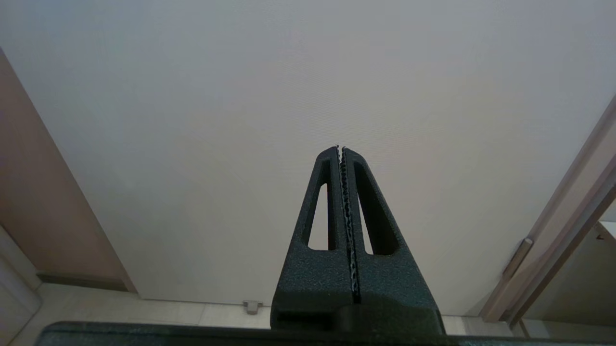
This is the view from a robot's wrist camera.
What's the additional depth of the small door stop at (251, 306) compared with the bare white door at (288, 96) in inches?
13.6

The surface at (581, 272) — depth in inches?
25.5

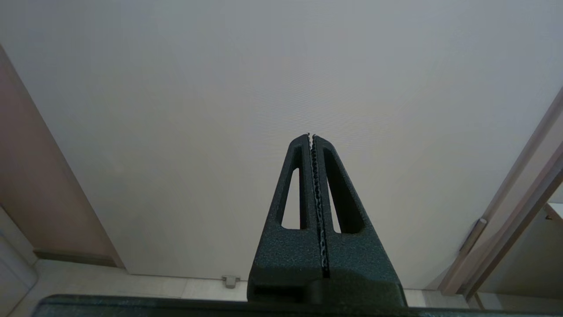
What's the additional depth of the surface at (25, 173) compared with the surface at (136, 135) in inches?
5.9

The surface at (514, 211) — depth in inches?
22.9

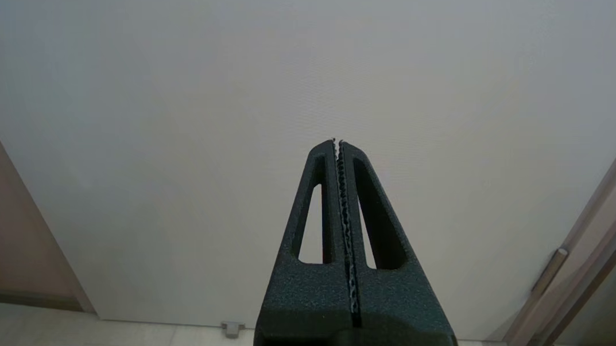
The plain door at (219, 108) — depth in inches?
19.5

